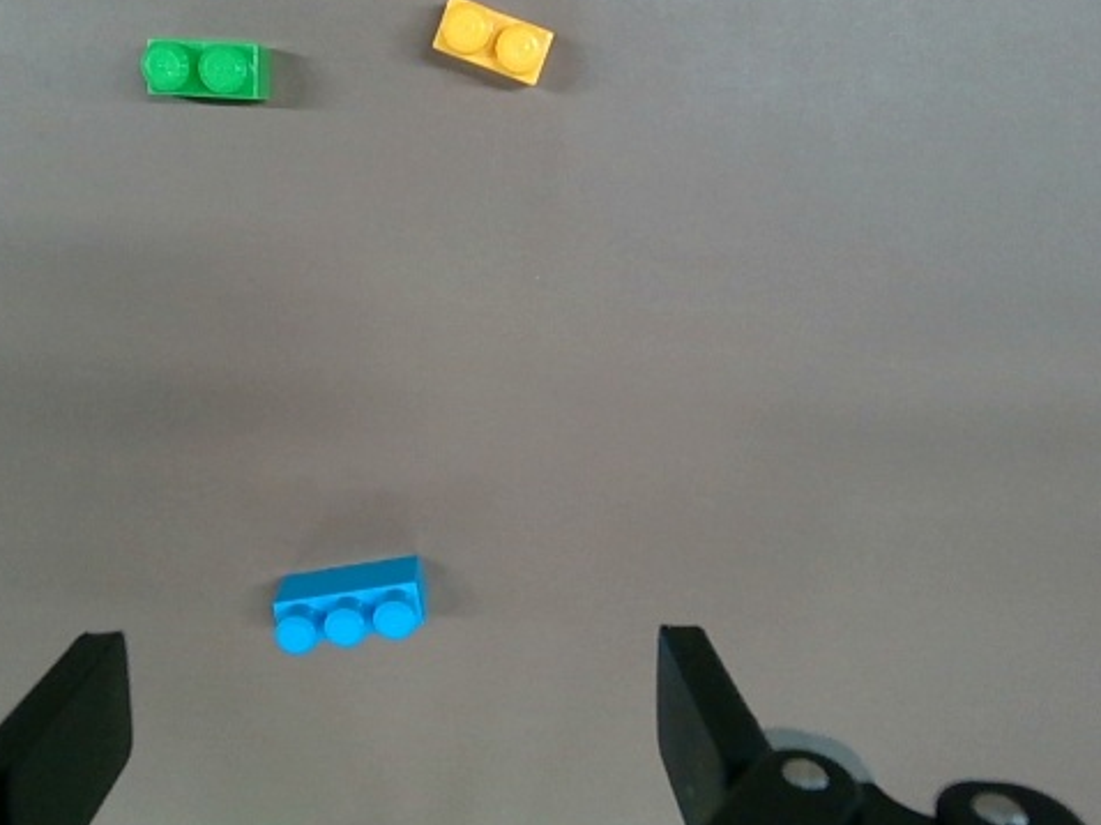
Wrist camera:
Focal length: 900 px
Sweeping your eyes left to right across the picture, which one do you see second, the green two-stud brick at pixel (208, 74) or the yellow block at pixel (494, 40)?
the yellow block
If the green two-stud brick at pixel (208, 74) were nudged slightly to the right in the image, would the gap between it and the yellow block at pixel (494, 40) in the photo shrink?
yes
